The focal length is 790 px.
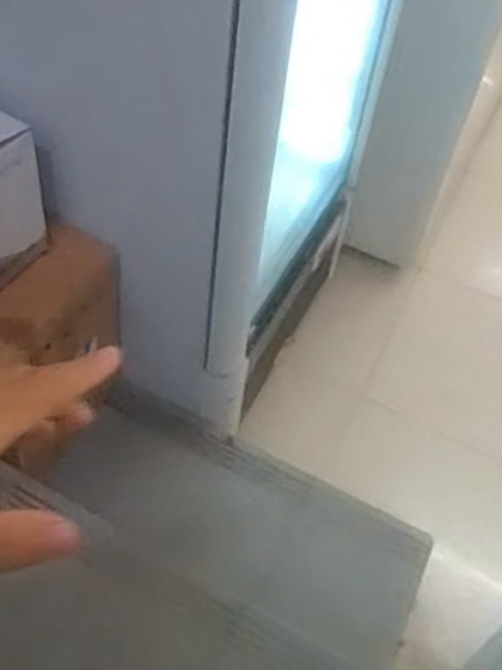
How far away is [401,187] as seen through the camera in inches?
67.06

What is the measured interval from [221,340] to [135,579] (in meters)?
0.373

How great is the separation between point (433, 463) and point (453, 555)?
0.197 metres

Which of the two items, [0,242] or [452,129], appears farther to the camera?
[452,129]

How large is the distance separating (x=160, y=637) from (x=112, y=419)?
470 millimetres

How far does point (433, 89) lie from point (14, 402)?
1.376 meters

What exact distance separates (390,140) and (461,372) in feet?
1.782

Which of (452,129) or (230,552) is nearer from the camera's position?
(230,552)

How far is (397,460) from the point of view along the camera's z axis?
1.784 m

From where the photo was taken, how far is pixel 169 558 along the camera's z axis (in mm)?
1063

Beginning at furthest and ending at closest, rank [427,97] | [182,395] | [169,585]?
[427,97], [182,395], [169,585]

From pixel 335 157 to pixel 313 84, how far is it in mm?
157

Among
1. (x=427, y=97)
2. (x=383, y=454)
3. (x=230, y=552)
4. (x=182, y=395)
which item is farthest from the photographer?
(x=383, y=454)

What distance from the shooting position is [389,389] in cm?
185.2

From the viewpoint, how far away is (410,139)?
1.610 metres

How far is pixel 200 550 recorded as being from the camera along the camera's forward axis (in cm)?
111.0

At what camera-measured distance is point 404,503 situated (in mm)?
1731

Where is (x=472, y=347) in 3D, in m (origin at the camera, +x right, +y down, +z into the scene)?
(0.483, 0.019, 1.820)

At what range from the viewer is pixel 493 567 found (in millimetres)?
1604

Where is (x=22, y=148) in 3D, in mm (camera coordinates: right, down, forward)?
(-288, -234, 946)

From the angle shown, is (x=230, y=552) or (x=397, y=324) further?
(x=397, y=324)

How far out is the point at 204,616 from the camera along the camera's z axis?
1.009 m

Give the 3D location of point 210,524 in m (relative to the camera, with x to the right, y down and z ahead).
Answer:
(-0.062, 0.268, 1.176)
